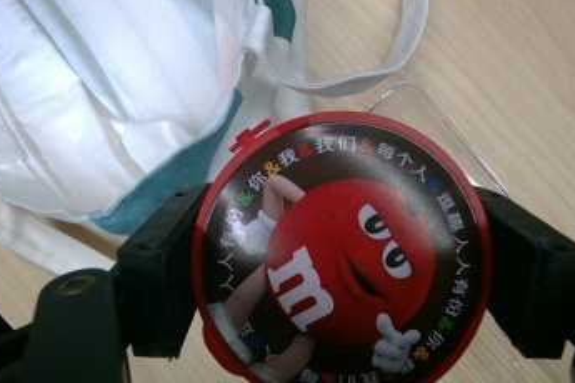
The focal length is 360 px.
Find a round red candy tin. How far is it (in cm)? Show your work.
Location: (342, 270)
Opposite edges: (194, 247), (489, 247)
Span in pixels = 489 - 194 = 295 px
Physical span: about 6.1 cm
Depth = focal length * physical span / span in pixels = 360 * 6.1 / 295 = 7.4 cm
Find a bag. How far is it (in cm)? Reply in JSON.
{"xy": [114, 77], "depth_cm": 25.8}
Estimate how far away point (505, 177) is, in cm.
27.3
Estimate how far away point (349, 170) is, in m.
0.074
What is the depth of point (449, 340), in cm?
7.5
